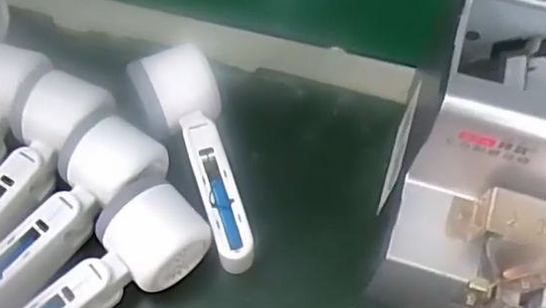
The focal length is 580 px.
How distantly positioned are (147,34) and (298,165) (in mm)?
168

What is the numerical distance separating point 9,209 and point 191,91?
143 mm

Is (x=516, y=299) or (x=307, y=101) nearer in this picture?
(x=516, y=299)

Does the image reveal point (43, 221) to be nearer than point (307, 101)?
Yes

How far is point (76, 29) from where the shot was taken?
475 mm

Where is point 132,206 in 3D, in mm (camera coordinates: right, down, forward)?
(-85, 31, 344)

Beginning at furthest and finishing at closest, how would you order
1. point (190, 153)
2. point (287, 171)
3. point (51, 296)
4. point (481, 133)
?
1. point (287, 171)
2. point (190, 153)
3. point (51, 296)
4. point (481, 133)

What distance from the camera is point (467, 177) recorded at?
334mm

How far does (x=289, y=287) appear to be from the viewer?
1.259 feet

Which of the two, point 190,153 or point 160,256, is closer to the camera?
point 160,256

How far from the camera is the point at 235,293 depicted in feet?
1.240

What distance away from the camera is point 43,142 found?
0.387m

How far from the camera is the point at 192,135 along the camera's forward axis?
38.8 centimetres

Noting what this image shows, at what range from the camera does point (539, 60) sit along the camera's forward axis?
0.332 meters

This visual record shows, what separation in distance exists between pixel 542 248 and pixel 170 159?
232mm

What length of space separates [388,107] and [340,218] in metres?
0.091

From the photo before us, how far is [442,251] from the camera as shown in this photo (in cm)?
32.1

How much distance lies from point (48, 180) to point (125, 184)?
68 mm

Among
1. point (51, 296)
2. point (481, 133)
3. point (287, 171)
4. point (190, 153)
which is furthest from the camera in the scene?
point (287, 171)

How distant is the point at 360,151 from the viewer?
42.7cm

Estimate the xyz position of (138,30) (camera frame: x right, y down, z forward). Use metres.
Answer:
(-0.110, -0.100, 0.477)

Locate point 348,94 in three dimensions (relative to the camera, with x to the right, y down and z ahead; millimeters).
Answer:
(56, -44, 447)

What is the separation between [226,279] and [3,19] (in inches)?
10.54
